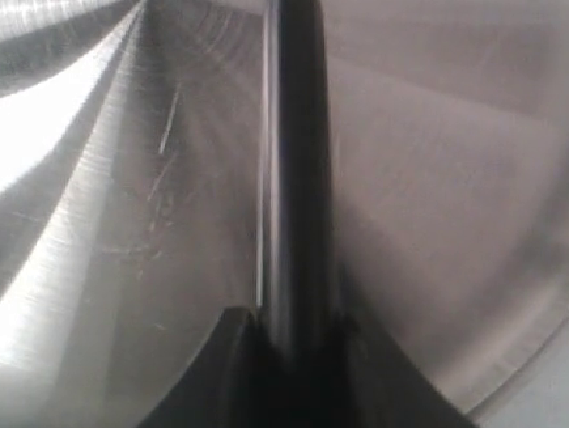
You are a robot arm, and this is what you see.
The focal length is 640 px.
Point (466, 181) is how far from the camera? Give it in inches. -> 7 in.
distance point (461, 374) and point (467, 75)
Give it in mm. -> 78 mm.
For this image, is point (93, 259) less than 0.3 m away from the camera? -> Yep.
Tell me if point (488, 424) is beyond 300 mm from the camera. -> Nope.
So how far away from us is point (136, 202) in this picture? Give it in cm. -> 17 cm.
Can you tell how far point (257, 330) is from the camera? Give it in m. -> 0.11 m.
